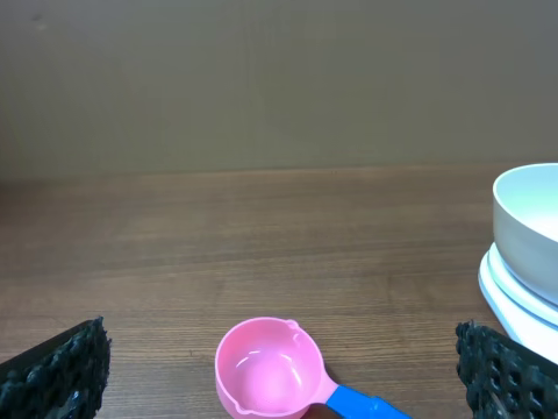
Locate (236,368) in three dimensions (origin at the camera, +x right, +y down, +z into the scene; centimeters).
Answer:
(-3.0, 11.4, 27.2)

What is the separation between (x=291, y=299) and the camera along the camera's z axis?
357mm

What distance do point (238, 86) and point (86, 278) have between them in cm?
34.2

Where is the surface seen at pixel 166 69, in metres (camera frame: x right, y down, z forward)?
(-0.167, -0.210, 0.569)

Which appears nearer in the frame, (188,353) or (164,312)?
(188,353)

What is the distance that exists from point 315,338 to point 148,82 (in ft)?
1.51

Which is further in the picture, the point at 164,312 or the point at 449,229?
the point at 449,229

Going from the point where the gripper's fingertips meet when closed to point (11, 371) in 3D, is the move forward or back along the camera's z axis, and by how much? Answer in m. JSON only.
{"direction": "back", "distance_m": 0.028}

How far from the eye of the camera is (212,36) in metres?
0.54

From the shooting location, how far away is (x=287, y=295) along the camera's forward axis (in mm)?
364

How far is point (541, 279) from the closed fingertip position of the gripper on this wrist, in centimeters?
25.2

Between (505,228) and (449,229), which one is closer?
(505,228)

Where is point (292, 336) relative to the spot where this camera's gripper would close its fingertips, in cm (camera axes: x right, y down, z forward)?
(0.8, 6.2, 18.7)

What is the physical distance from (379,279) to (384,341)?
78 millimetres

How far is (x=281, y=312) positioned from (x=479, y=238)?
24.7cm

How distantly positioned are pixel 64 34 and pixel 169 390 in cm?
52.5

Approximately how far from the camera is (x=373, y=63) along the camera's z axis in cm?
54.7

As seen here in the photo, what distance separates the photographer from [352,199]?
1.715ft

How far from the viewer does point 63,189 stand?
2.026 ft

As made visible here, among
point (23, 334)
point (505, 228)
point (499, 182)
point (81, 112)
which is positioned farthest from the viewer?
point (81, 112)

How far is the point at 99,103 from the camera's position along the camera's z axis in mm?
599

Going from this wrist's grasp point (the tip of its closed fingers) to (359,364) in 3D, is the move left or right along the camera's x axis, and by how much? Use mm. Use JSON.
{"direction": "right", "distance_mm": 61}

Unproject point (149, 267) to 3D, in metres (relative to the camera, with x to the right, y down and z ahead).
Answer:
(-0.142, 0.063, 0.418)

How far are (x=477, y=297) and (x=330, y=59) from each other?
1.248 feet

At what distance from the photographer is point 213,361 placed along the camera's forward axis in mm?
303

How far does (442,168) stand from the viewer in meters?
0.59

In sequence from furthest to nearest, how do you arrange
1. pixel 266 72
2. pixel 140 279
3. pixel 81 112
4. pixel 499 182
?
pixel 81 112, pixel 266 72, pixel 140 279, pixel 499 182
